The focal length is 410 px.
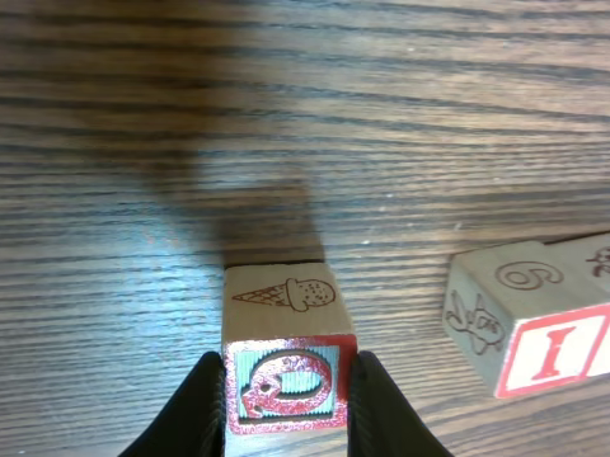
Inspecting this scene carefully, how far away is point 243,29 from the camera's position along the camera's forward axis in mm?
84

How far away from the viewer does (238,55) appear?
3.39 inches

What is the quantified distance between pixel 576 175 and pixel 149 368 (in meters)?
0.140

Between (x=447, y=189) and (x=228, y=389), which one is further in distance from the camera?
(x=447, y=189)

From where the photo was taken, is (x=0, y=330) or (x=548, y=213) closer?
(x=0, y=330)

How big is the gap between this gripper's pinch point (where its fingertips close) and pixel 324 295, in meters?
0.022

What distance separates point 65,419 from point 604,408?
23.1cm

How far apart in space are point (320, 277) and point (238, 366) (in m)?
0.034

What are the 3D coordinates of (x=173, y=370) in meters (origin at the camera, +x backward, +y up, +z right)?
(-0.126, -0.044, -0.041)

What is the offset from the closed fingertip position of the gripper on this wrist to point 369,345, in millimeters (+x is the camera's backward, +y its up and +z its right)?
(-46, -6, 28)

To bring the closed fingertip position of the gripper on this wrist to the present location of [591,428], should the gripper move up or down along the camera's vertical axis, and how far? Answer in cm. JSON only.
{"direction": "down", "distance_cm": 6.4}

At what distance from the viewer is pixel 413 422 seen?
0.065m

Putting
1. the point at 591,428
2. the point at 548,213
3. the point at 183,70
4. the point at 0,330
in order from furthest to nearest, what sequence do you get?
the point at 591,428
the point at 548,213
the point at 0,330
the point at 183,70

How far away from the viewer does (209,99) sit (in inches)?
3.51

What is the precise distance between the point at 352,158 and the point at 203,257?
46mm

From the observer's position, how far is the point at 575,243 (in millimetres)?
133

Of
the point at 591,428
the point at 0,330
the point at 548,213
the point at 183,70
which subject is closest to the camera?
the point at 183,70

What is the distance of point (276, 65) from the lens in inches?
3.50

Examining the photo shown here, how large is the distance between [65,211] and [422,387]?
0.452ft

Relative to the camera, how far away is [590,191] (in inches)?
5.06

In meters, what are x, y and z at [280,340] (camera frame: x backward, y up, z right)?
(-0.088, -0.024, -0.005)

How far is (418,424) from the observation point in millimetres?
64

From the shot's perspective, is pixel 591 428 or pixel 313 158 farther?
pixel 591 428

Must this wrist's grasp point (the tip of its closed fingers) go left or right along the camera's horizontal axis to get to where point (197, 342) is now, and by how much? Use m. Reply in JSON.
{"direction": "left", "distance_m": 0.026}

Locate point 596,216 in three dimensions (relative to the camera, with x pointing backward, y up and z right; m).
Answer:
(-0.135, 0.004, 0.092)

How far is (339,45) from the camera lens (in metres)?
0.090
